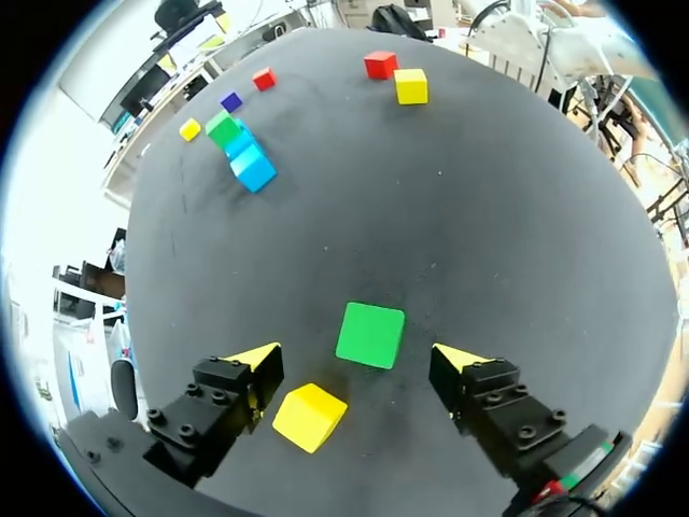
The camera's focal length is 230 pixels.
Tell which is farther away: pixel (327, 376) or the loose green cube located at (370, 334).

Probably pixel (327, 376).

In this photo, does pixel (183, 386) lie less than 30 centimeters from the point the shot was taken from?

Yes

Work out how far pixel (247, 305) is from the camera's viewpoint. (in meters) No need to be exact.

Pixel (247, 305) sits about 0.16 meters away.

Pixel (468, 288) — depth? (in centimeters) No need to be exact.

The depth is 13 centimeters.

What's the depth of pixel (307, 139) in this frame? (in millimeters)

Maybe 202 millimeters.

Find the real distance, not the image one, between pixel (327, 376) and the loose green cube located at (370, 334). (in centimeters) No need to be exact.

I get 5 centimeters.

